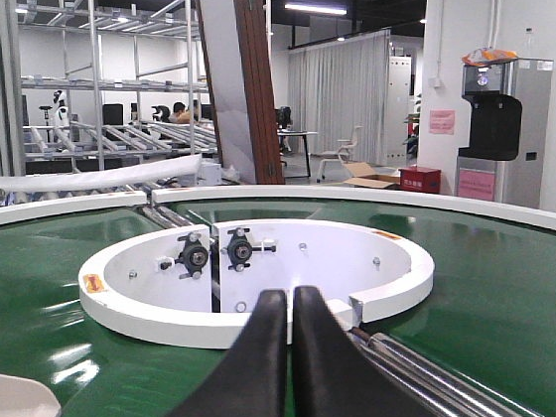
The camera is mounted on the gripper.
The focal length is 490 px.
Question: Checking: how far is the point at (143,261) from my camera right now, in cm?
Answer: 102.3

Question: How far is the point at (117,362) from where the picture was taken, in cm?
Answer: 62.7

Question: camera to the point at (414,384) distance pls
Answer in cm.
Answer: 58.5

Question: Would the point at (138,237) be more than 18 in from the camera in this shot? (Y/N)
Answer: Y

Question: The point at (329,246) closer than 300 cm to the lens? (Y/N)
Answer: Y

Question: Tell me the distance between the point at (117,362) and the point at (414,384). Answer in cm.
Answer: 36.6

